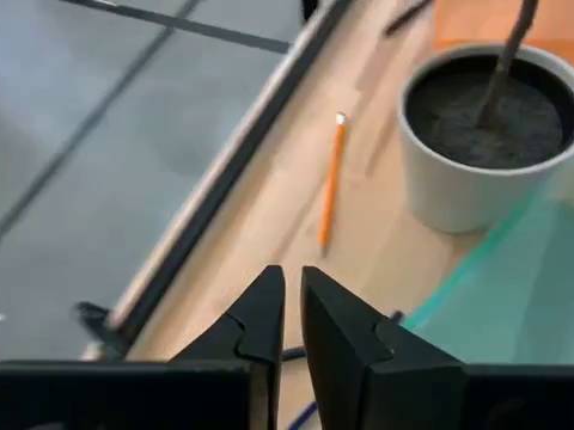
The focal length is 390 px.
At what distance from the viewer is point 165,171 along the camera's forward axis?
5.219 feet

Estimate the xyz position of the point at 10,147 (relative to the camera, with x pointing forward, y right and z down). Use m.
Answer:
(1.796, -1.354, -0.331)

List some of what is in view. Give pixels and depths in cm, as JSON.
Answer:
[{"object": "orange pencil", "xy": [330, 197], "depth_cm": 43.0}, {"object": "white pot", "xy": [493, 133], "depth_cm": 31.0}]

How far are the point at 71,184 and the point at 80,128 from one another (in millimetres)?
319

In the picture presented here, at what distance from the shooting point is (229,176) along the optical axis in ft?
1.485

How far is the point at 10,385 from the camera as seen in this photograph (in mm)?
34

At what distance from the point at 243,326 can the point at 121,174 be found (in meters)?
1.712

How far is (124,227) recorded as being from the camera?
1497mm

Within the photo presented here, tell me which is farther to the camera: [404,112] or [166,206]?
[166,206]

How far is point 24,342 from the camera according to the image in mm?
1334

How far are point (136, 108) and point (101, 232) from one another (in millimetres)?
644

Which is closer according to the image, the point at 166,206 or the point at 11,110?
the point at 166,206

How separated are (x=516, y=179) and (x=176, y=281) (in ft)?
1.062

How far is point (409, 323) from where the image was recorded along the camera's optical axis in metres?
0.363

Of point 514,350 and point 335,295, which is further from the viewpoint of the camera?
point 514,350

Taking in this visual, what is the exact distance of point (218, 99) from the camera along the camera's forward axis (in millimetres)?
1729

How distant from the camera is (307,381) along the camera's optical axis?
35.1cm

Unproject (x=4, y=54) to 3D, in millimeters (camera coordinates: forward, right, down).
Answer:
(2158, -1663, -947)
